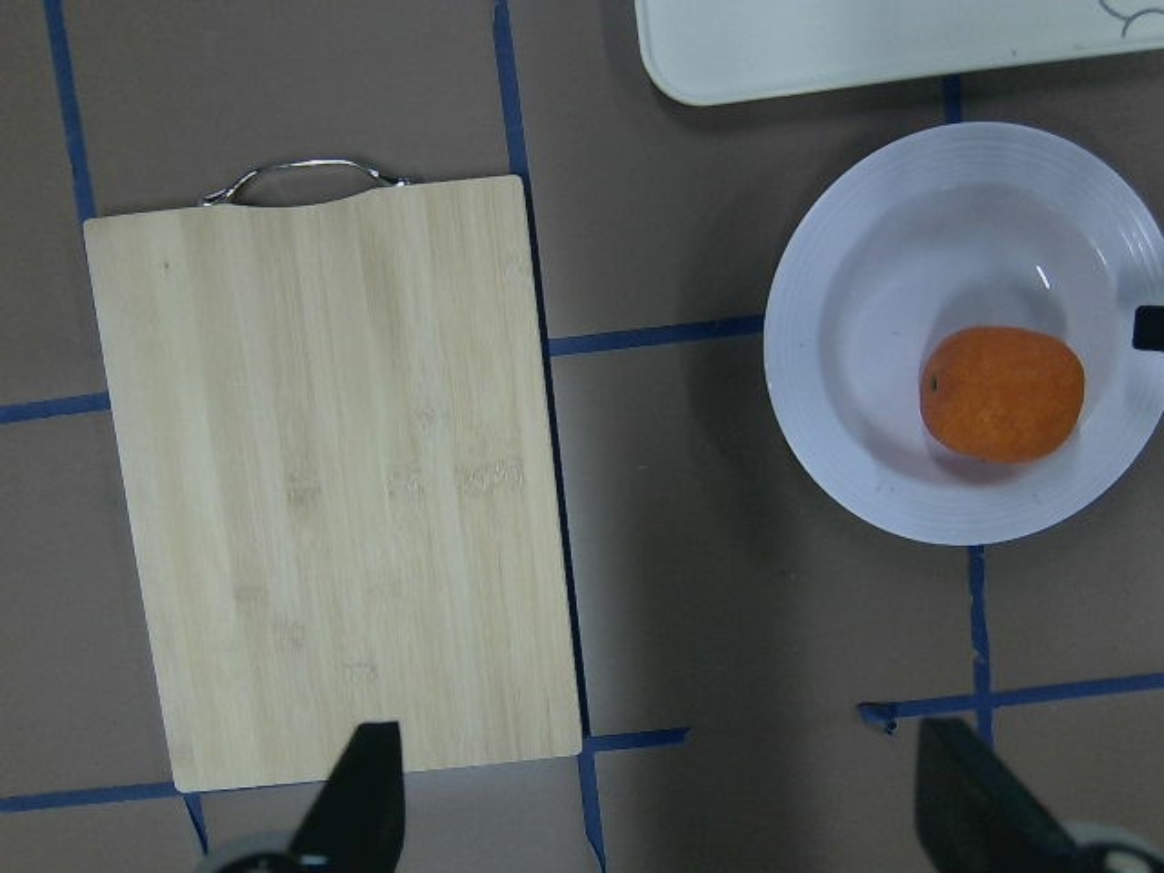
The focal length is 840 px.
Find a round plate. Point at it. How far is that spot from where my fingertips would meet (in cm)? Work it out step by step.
Where the fingertips would meet: at (652, 742), depth ~ 16.0 cm
Round plate: at (964, 226), depth ~ 45.8 cm
Ahead = object depth - fingertip depth = 45.8 - 16.0 = 29.8 cm
Right of the fingertips ~ 19.3 cm
Down from the fingertips ~ -17.4 cm
Straight-line distance = sqrt(ahead**2 + right**2 + down**2) = sqrt(29.8**2 + 19.3**2 + (-17.4)**2) = 39.5 cm
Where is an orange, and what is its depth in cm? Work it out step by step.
Position in the image: (1001, 386)
Opposite edges: (994, 461), (1008, 327)
Size in the image = sqrt((1008 - 994)**2 + (461 - 327)**2) = 135 px
Actual size ~ 6.8 cm
Distance from the camera = focal length * actual size / size in the image = 840 * 6.8 / 135 = 42.3 cm
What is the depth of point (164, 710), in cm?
49.4
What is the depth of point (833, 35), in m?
0.455
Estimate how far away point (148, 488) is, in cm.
47.8
